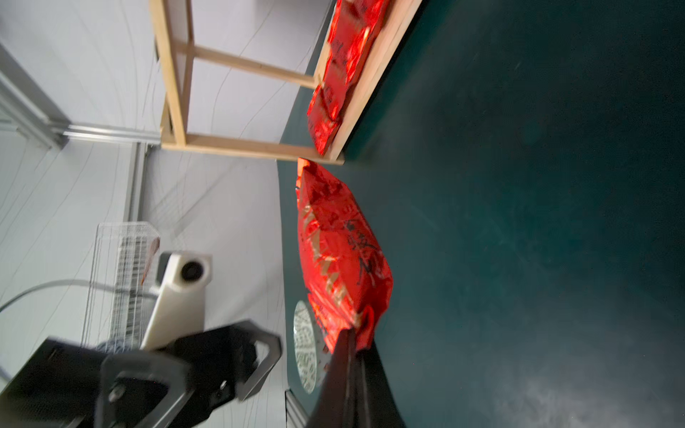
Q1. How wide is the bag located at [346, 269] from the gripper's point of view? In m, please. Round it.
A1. 0.03 m

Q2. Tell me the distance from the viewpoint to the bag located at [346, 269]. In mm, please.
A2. 91 mm

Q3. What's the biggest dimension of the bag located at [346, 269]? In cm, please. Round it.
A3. 8 cm

